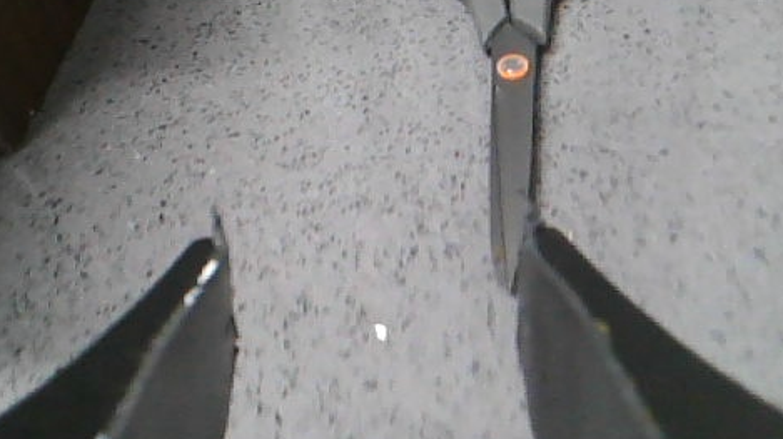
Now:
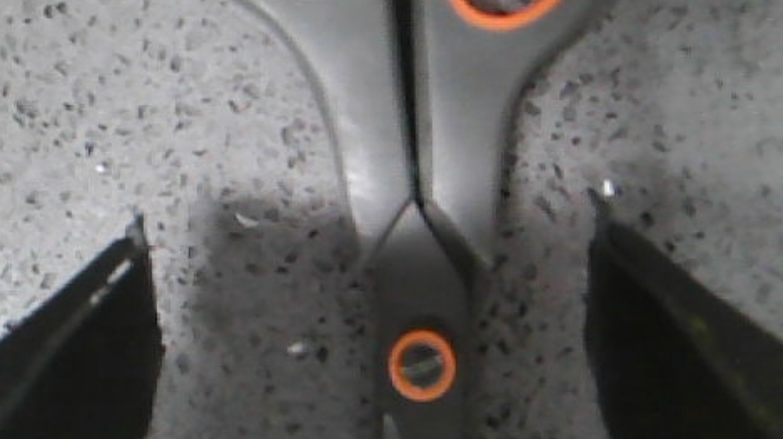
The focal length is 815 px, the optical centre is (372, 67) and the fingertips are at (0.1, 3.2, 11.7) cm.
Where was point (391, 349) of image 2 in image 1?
[497, 62]
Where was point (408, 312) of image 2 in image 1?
[504, 51]
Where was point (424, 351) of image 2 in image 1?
[513, 60]
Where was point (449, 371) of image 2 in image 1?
[526, 66]
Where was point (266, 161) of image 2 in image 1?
[440, 30]
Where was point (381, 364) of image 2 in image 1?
[493, 69]
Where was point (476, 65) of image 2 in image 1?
out of view
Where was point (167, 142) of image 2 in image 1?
[395, 28]
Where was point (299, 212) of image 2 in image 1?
[455, 45]
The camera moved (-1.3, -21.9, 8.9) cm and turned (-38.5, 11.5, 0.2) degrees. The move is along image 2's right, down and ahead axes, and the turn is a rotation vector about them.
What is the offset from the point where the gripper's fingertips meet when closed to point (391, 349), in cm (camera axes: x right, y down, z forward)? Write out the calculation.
Same point in image 1: (497, 62)
Lens distortion: small
With the camera's turn undone = (497, 62) rotated by (38.5, -11.5, -0.2) degrees = (336, -587)
Shift in y = -587 - 349 = -936 px
Pixels from centre = -587 - 67 = -654 px
Depth = (focal length × move down - pixels from centre × move ahead) / shift = (815 × (-21.9) - (-654) × 8.9) / (-936) = (-17848.5 - (-5820.6)) / (-936) = -12027.9 / (-936) = 12.9 cm
Right of the camera = (x - centre x) × depth / focal length = (391 - 372) × 12.9 / 815 = 0.3 cm
Down from the camera = (y - centre y) × depth / focal length = (349 - 67) × 12.9 / 815 = 4.5 cm
Offset = (right, down, depth) - fingertips = (0.3, 4.5, 12.9) - (0.1, 3.2, 11.7) = (0.2, 1.3, 1.2) cm
Between the fingers? maybe
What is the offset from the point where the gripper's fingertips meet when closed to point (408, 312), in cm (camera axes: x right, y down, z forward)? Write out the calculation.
Same point in image 1: (504, 51)
Lens distortion: small
With the camera's turn undone = (504, 51) rotated by (38.5, -11.5, -0.2) degrees = (345, -605)
Shift in y = -605 - 312 = -917 px
Pixels from centre = -605 - 67 = -672 px
Depth = (focal length × move down - pixels from centre × move ahead) / shift = (815 × (-21.9) - (-672) × 8.9) / (-917) = (-17848.5 - (-5980.8)) / (-917) = -11867.7 / (-917) = 12.9 cm
Right of the camera = (x - centre x) × depth / focal length = (408 - 372) × 12.9 / 815 = 0.6 cm
Down from the camera = (y - centre y) × depth / focal length = (312 - 67) × 12.9 / 815 = 3.9 cm
Offset = (right, down, depth) - fingertips = (0.6, 3.9, 12.9) - (0.1, 3.2, 11.7) = (0.5, 0.7, 1.2) cm
Between the fingers? maybe
